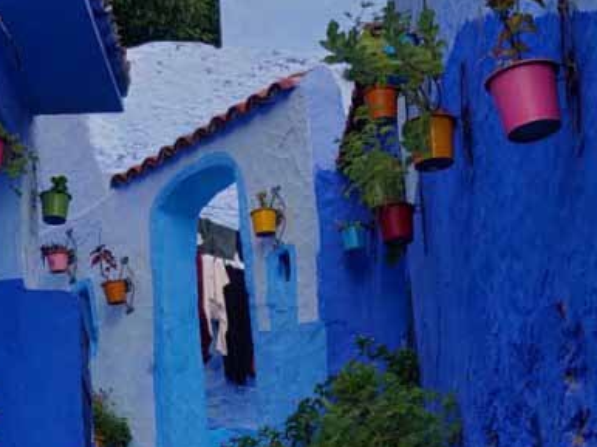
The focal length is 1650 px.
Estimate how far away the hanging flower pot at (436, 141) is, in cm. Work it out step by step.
Endpoints: (433, 110), (433, 172)
Real size ≈ 25.8 cm
Size in pixels = 172 - 110 = 62 px
Depth = focal length * real size / size in pixels = 1650 * 25.8 / 62 = 686.6 cm
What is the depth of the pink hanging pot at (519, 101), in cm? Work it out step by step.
Endpoints: (524, 59), (524, 144)
Real size ≈ 27.2 cm
Size in pixels = 144 - 59 = 85 px
Depth = focal length * real size / size in pixels = 1650 * 27.2 / 85 = 528.0 cm
